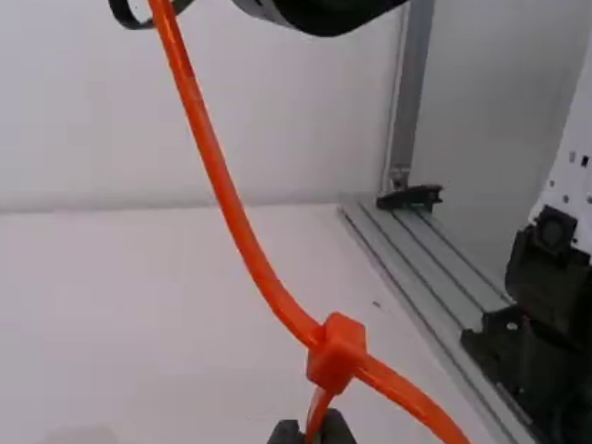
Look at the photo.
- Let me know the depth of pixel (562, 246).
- 391 mm
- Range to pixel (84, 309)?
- 635 mm
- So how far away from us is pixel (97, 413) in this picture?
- 485 mm
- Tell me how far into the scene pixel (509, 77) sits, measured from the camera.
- 961 mm
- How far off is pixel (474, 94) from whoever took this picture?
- 956 mm
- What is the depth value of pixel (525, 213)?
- 1083 mm
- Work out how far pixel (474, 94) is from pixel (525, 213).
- 278 mm
